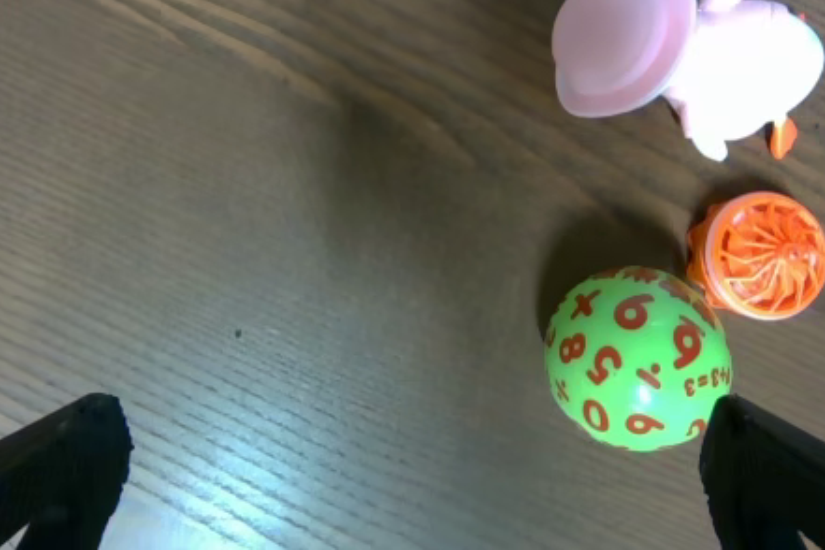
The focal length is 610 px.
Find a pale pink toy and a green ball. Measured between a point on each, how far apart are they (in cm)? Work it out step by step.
Pale pink toy: pixel (726, 55), depth ≈ 23.5 cm
Green ball: pixel (638, 361), depth ≈ 19.8 cm
Gap in the image plane ≈ 12.1 cm
Depth gap = 23.5 - 19.8 = 3.7 cm
Straight-line distance = √(gap in the image plane² + depth gap²) = √(12.1² + 3.7²) = 12.7 cm
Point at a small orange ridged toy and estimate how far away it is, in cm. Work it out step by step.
Position in the image: (760, 244)
Opposite edges: (759, 193), (759, 318)
Span in the image = 318 - 193 = 125 px
Physical span ≈ 5.1 cm
Distance = focal length × physical span / span in the image = 610 × 5.1 / 125 = 24.9 cm
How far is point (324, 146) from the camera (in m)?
0.259
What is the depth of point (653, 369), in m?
0.196
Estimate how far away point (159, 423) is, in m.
0.245
